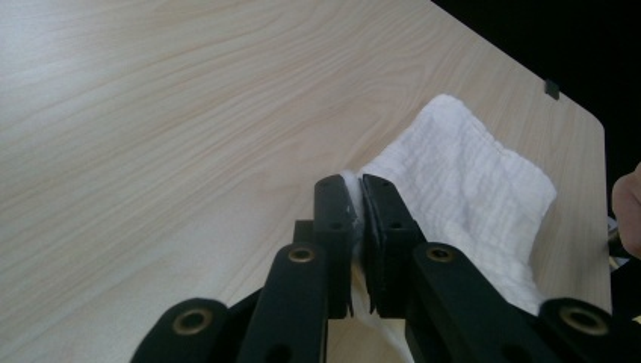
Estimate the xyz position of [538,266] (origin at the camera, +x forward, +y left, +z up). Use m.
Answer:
(0.247, -0.168, -0.066)

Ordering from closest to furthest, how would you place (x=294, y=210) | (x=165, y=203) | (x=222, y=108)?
(x=165, y=203)
(x=294, y=210)
(x=222, y=108)

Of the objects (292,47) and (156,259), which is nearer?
(156,259)

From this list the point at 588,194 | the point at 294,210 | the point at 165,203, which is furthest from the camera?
the point at 588,194

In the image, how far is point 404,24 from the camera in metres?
0.413

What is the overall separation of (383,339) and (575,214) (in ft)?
0.820

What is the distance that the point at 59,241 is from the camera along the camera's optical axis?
0.148 metres

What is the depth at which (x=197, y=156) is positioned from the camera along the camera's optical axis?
0.198m

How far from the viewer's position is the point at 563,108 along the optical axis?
1.434 feet

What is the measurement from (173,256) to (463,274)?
0.141 m

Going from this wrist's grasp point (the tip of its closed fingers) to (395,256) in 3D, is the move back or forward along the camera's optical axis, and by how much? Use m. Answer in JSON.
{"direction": "back", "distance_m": 0.037}

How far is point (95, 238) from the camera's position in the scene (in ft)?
0.503

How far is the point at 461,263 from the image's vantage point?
0.221 ft

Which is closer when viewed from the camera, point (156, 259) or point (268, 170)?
point (156, 259)

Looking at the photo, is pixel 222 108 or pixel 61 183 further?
pixel 222 108

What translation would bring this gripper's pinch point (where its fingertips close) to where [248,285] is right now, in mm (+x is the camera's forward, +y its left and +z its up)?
(54, 47, -46)

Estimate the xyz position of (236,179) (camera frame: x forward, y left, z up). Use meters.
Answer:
(0.199, 0.050, 0.001)

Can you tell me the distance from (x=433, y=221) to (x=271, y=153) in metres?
0.114

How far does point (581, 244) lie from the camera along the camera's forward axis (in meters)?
0.282

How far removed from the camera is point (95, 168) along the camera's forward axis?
0.172 metres

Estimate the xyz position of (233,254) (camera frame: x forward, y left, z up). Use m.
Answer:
(0.172, 0.045, -0.039)

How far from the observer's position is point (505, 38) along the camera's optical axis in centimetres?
55.7

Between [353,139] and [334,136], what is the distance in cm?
1.5

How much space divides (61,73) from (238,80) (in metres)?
0.108

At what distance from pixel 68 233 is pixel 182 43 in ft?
0.538

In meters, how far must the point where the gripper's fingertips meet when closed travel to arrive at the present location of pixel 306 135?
0.136

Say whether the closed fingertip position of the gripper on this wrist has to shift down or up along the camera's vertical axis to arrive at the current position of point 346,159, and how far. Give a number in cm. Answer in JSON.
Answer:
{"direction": "up", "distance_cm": 2.2}
